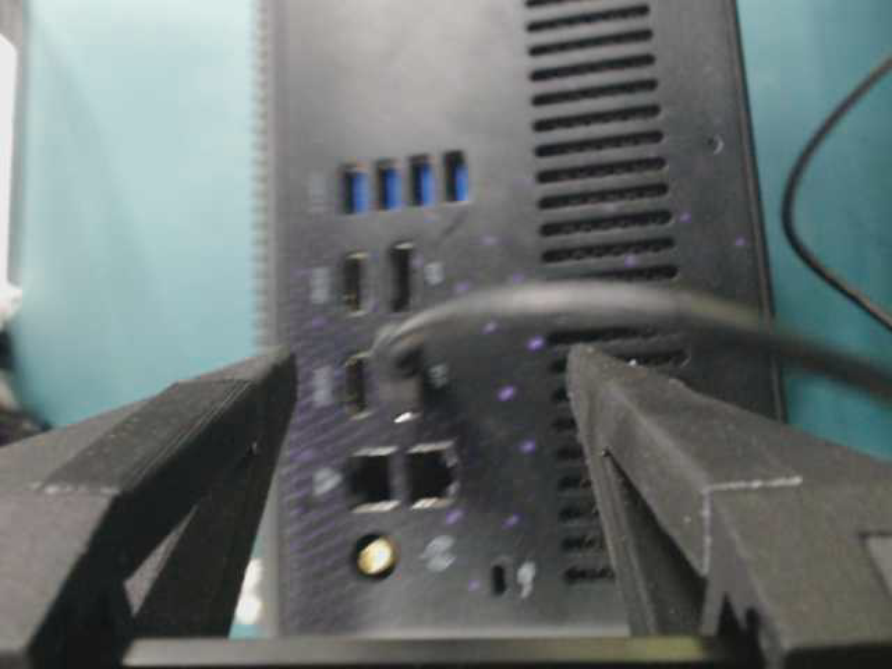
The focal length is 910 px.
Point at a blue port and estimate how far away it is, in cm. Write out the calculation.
Position in the image: (388, 177)
Edges: (388, 164), (390, 208)
Size in the image = √((390 − 388)² + (208 − 164)²) = 44 px
True size ≈ 1.1 cm
Depth = focal length × true size / size in the image = 910 × 1.1 / 44 = 22.8 cm
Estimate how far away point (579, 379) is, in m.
0.142
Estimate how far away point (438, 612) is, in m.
0.206
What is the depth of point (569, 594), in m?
0.201
